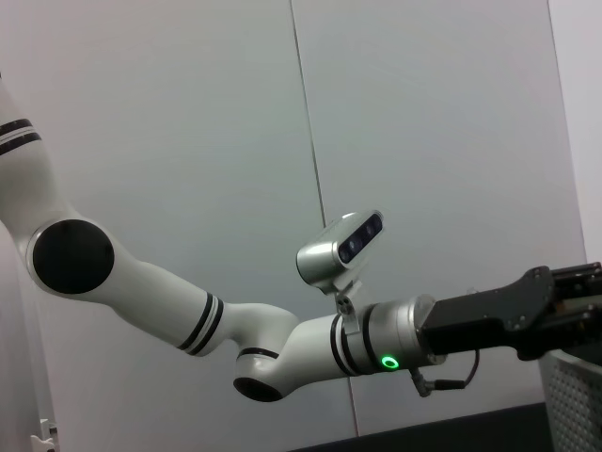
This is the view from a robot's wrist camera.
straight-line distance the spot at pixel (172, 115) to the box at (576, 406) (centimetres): 58.6
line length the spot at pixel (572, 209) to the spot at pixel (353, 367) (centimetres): 52.3
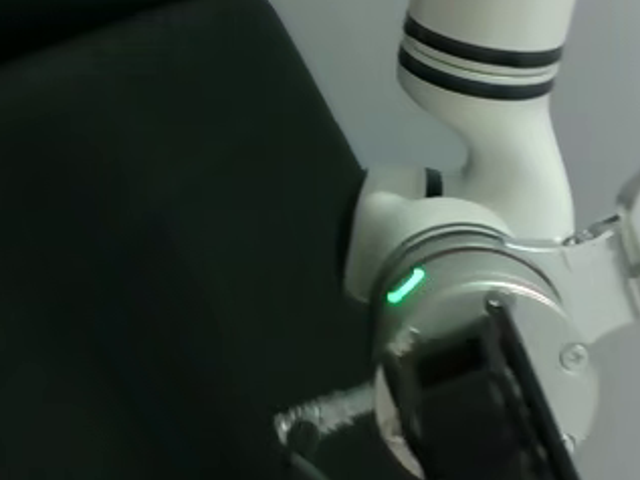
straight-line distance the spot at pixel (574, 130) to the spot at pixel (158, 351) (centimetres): 30.6
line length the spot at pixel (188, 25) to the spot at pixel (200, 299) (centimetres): 17.7
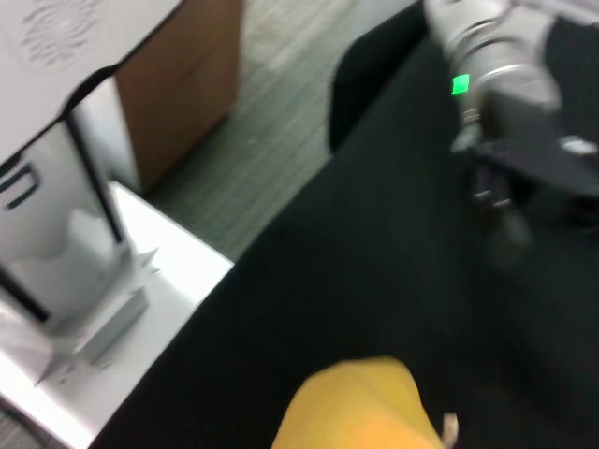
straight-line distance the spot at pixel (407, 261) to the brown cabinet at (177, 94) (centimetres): 75.7
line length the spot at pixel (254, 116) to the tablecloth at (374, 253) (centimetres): 99.8
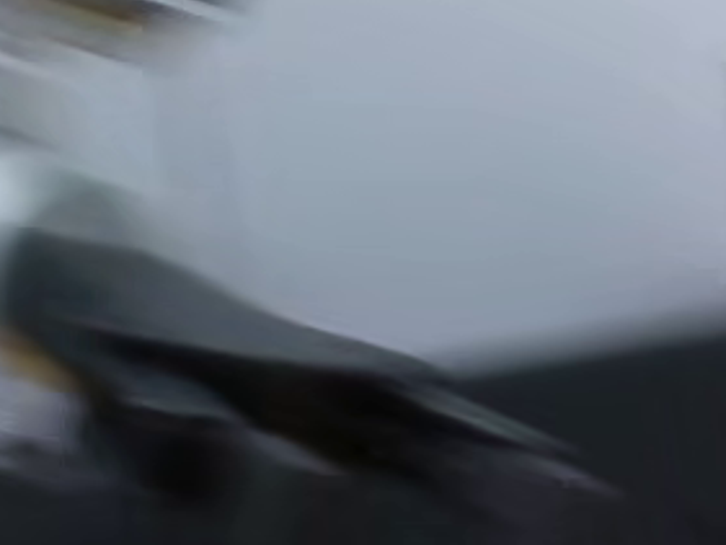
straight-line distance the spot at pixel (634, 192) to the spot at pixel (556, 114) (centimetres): 6.5
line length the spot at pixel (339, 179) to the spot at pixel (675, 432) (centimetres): 21.5
